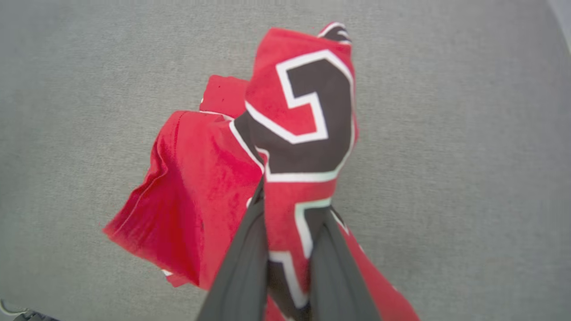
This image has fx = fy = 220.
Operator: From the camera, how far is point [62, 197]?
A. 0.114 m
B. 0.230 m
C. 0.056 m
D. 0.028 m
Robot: B.
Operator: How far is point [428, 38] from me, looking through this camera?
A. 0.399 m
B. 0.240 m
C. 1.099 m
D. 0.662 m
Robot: B.
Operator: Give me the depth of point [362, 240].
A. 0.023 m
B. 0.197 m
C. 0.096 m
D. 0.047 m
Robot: B.
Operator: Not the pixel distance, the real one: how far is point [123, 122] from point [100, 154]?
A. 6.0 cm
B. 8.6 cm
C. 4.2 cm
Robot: C.
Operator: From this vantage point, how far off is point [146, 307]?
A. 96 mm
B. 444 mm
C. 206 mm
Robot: C.
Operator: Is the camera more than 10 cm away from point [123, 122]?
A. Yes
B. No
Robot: A.
